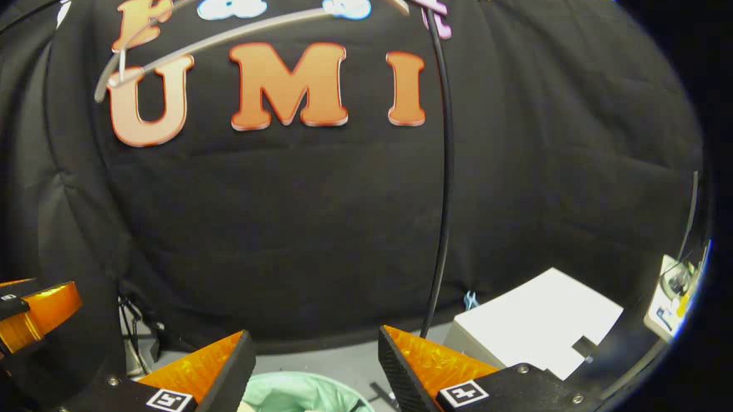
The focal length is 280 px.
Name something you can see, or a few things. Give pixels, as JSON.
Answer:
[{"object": "white box", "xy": [536, 320]}, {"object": "round hamper", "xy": [289, 396]}]

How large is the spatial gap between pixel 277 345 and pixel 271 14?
144.4 centimetres

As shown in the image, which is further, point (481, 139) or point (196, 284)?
point (481, 139)

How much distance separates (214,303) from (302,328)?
1.244ft

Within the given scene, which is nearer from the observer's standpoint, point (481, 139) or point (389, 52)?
point (389, 52)

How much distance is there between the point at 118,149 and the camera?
1.830ft

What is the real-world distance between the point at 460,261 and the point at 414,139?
665 millimetres

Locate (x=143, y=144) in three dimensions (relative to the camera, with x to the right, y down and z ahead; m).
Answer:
(-0.671, -0.228, 0.591)

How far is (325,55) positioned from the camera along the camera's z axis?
2.451 ft

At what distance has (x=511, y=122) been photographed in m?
1.158

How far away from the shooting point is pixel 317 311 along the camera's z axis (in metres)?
0.973

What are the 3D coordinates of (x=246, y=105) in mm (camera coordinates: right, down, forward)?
(-345, -350, 697)

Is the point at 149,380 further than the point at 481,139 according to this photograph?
No

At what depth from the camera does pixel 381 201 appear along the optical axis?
937 mm

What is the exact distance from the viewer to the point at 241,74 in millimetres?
662

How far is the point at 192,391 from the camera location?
0.202 ft

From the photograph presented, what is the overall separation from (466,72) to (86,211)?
160.4 centimetres

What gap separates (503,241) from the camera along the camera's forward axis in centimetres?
128.9
